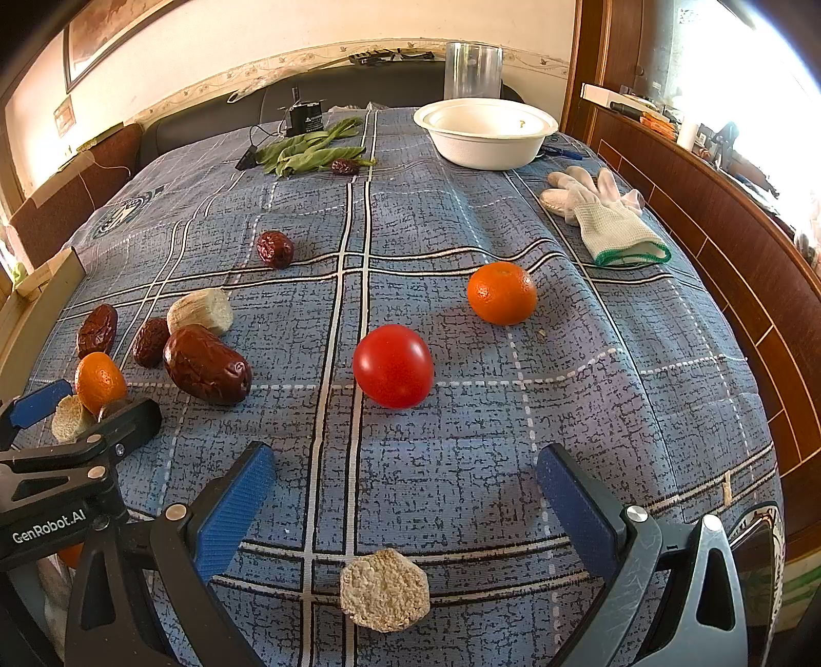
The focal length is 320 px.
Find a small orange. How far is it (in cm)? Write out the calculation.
Position in the image: (503, 297)
Edge pixels: (487, 264), (517, 324)
Span in pixels = √((517 − 487)² + (324 − 264)²) = 67 px
Physical span ≈ 3.1 cm
Depth = focal length × physical span ÷ span in pixels = 320 × 3.1 ÷ 67 = 14.8 cm
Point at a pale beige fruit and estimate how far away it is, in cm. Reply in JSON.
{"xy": [206, 307], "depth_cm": 13.1}
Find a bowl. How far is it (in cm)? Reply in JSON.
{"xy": [508, 142], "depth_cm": 22.3}
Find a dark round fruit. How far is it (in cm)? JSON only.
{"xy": [275, 249], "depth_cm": 17.1}
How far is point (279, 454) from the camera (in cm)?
11.2
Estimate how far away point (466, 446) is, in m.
0.115
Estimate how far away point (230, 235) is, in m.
0.204
